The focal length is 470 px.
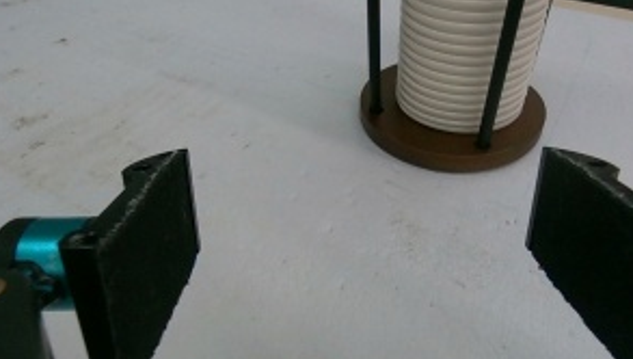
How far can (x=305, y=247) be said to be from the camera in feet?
0.70

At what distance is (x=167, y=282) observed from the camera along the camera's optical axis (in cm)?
9.1

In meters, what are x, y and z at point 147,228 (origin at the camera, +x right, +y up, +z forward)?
(-0.030, -0.009, 0.085)

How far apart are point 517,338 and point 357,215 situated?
88 mm

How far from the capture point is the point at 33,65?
0.36m

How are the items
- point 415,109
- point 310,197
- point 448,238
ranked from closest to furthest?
1. point 448,238
2. point 310,197
3. point 415,109

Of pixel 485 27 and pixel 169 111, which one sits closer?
pixel 485 27

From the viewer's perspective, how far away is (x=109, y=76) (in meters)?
0.34

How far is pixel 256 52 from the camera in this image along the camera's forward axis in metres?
0.35

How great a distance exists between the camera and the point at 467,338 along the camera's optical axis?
17.5 centimetres

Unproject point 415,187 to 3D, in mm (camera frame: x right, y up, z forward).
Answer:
(51, -4, 238)

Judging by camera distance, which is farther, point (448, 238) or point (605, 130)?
point (605, 130)

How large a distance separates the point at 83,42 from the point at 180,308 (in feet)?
0.93

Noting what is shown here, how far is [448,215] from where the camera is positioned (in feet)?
0.73

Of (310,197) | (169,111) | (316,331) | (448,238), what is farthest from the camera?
(169,111)

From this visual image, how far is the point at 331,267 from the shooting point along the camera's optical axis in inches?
8.02

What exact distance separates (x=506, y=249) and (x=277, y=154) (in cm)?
12.9

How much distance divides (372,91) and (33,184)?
7.54 inches

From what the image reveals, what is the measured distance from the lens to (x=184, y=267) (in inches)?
3.94

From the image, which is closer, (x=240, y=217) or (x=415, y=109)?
(x=240, y=217)

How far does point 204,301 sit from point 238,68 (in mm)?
193

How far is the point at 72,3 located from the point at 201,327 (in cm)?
39.1

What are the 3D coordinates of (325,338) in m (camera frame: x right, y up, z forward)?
(0.003, -0.062, 0.179)
